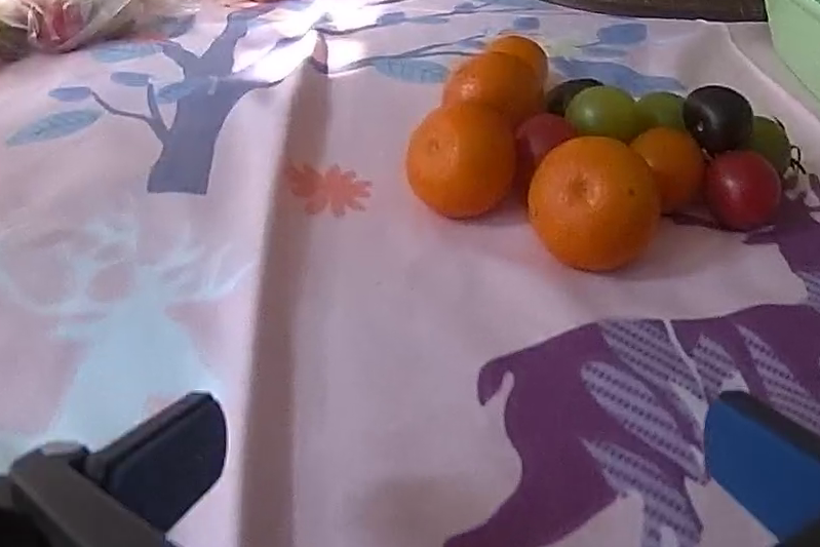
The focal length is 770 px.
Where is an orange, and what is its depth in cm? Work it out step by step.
Position in the image: (596, 208)
Edge pixels: (594, 138), (594, 271)
Apparent size = 271 - 138 = 133 px
Physical size ≈ 4.1 cm
Distance from the camera = focal length · physical size / apparent size = 770 · 4.1 / 133 = 23.7 cm
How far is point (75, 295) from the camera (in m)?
0.21
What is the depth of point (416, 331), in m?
0.21
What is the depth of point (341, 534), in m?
0.16
